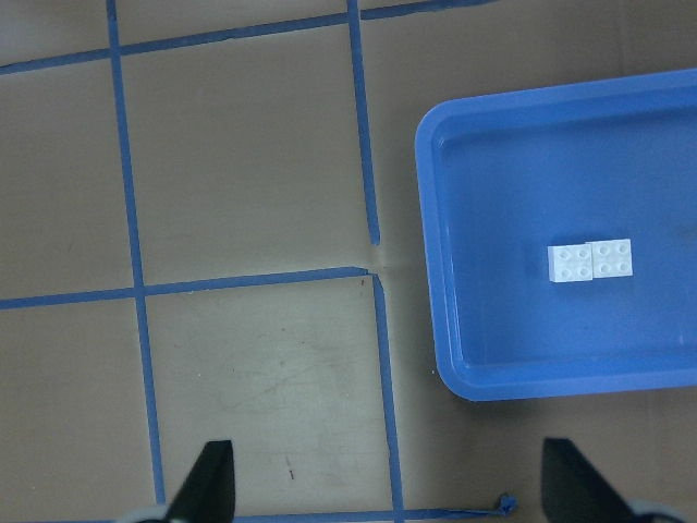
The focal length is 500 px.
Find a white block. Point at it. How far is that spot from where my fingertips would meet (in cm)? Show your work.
Where the fingertips would meet: at (390, 444), depth: about 16.0 cm
White block: at (570, 260), depth: about 43.9 cm
Forward = object depth - fingertip depth = 43.9 - 16.0 = 27.9 cm
Right of the fingertips: about 17.8 cm
Down from the fingertips: about -6.0 cm
Straight-line distance = sqrt(forward^2 + right^2 + down^2) = sqrt(27.9^2 + 17.8^2 + (-6.0)^2) = 33.6 cm
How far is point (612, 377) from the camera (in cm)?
42.5
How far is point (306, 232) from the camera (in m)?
0.484
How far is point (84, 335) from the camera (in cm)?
51.2
